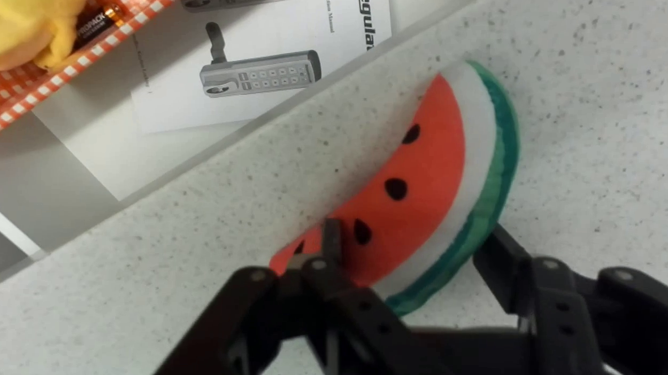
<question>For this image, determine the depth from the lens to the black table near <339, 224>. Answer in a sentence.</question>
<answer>I can't tell, because I don't see any black table.</answer>
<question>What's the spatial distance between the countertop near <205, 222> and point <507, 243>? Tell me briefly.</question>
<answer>135 millimeters or so.</answer>
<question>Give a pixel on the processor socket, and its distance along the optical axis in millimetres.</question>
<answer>I can't see the processor socket here.</answer>
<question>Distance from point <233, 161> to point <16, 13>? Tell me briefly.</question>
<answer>Roughly 182 millimeters.</answer>
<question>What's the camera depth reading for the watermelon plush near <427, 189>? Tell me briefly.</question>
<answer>Depth: 139 millimeters.</answer>
